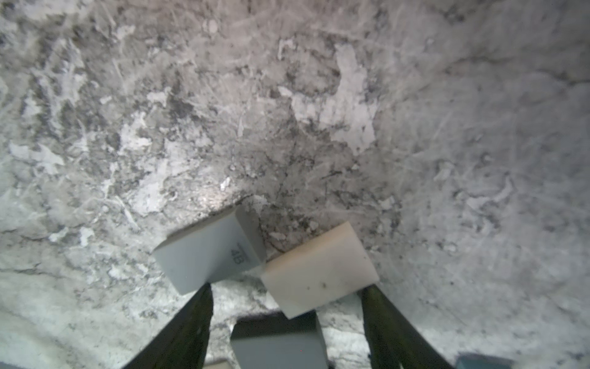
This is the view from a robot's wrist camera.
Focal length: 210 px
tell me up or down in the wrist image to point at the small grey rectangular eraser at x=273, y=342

Down.

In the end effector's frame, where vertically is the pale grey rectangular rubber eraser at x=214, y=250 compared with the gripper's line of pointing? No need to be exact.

23 millimeters up.

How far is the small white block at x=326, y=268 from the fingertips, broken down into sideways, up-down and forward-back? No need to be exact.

15 millimeters to the right, 20 millimeters up, 2 millimeters back.

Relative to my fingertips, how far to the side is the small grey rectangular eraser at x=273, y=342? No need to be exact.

7 millimeters to the left.

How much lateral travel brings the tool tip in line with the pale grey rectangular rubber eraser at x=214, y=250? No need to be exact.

32 millimeters to the left.

